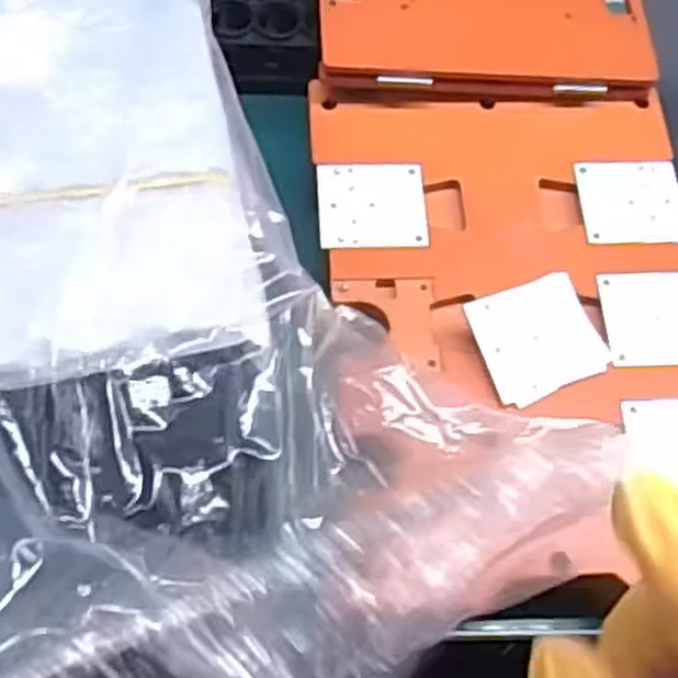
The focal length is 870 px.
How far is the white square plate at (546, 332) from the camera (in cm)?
35.8
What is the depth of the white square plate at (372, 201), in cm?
38.7
